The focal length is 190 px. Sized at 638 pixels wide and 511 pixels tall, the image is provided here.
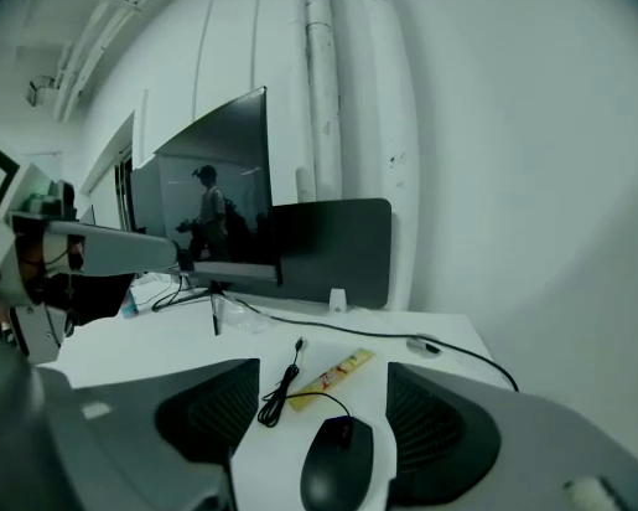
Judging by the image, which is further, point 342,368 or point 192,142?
point 192,142

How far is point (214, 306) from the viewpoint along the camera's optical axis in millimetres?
448

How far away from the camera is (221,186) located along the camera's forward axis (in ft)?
1.072

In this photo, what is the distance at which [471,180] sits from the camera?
0.374 metres

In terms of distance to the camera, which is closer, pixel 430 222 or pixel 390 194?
pixel 390 194

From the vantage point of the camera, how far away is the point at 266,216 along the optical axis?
0.308 meters

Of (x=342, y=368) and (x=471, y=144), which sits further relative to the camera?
(x=471, y=144)

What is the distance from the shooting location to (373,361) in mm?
264

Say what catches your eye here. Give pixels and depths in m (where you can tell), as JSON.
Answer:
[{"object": "small coil", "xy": [280, 393], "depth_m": 0.208}, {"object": "black computer mouse", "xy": [335, 468]}]

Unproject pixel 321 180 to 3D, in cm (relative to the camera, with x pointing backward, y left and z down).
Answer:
(-42.9, -0.6, -17.7)

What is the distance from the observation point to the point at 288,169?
1.427 feet

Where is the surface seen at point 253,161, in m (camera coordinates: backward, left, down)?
(-0.292, 0.110, -0.159)

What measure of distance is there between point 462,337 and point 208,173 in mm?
591

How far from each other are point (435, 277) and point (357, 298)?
23.7 cm

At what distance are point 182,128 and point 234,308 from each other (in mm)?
784

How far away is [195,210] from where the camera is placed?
1.204 ft

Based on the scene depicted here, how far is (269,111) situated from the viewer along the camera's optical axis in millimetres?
495

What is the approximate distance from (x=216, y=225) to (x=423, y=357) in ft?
1.490
